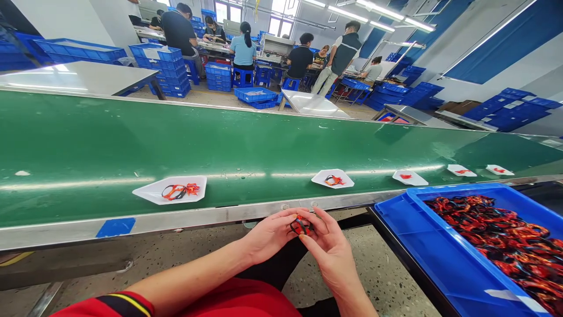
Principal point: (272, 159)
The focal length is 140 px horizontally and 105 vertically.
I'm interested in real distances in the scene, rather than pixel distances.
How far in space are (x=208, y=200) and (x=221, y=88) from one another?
285.7 cm

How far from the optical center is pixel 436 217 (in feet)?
0.893

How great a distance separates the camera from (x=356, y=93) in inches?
147.16

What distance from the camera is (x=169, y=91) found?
6.504 feet

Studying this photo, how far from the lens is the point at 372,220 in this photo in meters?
0.404

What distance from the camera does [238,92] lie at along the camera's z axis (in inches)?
86.31

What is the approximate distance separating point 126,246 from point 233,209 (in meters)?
1.083

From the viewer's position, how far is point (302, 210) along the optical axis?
0.876 feet

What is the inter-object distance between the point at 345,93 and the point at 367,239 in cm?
431.1

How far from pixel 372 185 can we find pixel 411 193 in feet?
0.479

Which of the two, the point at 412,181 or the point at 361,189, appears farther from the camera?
the point at 412,181

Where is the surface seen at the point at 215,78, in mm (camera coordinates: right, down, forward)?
(-958, -1818, 2317)

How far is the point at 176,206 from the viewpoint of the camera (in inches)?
12.06

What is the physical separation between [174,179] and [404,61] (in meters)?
7.428

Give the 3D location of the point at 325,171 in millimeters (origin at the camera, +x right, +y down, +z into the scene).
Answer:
(166, 48, 428)

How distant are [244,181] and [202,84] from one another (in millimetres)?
3233

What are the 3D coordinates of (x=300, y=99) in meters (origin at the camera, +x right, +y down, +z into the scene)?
(0.647, -1.823, 3.146)

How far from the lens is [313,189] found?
419 mm

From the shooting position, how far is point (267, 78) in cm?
326.4
